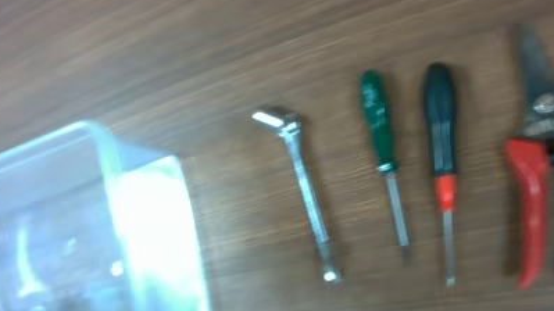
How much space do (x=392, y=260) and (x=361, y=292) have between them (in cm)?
3.3

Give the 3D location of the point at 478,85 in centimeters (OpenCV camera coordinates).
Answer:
(13.8, -4.8, 30.2)

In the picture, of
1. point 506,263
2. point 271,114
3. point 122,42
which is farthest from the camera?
point 122,42

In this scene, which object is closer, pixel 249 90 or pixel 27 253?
pixel 249 90

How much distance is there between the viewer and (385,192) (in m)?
0.319

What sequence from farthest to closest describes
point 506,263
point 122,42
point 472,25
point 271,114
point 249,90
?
point 122,42, point 249,90, point 271,114, point 472,25, point 506,263

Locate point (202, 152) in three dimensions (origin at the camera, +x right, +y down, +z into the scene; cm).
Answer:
(-6.2, -0.2, 38.3)

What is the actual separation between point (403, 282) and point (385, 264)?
18 mm

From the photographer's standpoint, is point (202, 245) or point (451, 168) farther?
point (202, 245)

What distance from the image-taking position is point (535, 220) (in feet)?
0.870

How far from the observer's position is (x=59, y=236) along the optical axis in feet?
1.427

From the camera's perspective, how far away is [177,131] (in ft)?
1.296

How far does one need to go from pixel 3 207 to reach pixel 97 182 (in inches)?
4.09

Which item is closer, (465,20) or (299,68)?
(465,20)

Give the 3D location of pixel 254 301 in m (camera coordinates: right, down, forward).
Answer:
(-0.017, 0.115, 0.350)

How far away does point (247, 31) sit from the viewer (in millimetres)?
378

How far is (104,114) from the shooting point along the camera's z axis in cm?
42.8

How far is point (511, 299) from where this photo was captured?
0.278m

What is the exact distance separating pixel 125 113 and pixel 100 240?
11.8 centimetres

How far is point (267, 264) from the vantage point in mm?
349

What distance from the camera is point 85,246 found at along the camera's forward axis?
1.382 feet

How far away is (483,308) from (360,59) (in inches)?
7.73

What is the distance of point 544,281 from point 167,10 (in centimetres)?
36.7
